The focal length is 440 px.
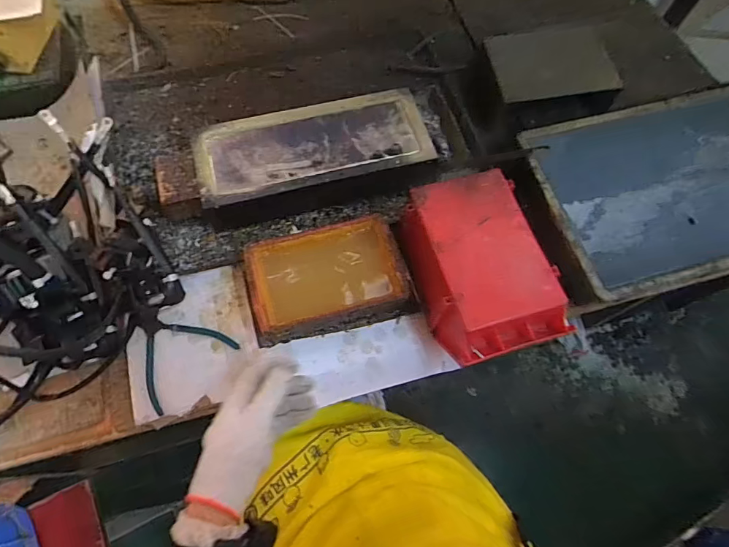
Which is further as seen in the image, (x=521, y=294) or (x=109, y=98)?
(x=109, y=98)

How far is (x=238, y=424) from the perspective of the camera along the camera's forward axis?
41.9cm

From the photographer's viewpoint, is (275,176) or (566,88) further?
(566,88)

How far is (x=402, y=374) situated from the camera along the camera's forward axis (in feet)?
1.985

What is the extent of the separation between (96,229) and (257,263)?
25.6 cm

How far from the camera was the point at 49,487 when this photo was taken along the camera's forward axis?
1.217 meters

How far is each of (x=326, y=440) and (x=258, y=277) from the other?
23.3 cm

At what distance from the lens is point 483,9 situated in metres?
0.948

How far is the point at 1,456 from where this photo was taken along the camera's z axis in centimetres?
57.8

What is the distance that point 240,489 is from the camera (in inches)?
15.63

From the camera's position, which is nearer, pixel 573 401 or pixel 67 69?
pixel 67 69

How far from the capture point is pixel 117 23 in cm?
86.1

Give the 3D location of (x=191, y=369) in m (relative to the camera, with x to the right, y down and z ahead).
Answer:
(-0.238, 0.132, 0.598)

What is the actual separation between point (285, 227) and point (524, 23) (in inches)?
26.98

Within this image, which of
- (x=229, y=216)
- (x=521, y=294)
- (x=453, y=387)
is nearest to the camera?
(x=521, y=294)

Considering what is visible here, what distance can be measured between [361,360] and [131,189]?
425 millimetres

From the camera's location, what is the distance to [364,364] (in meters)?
0.607

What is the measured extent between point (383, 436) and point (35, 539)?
478 millimetres

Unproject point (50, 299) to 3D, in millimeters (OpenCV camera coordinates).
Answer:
(-411, 34, 571)

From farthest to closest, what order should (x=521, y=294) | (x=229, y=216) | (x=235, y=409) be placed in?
1. (x=229, y=216)
2. (x=521, y=294)
3. (x=235, y=409)

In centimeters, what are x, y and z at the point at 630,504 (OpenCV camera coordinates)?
(90.1, 78.5, 148.2)

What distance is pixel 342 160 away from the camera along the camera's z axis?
0.637 meters

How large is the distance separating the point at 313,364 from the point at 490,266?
0.276m
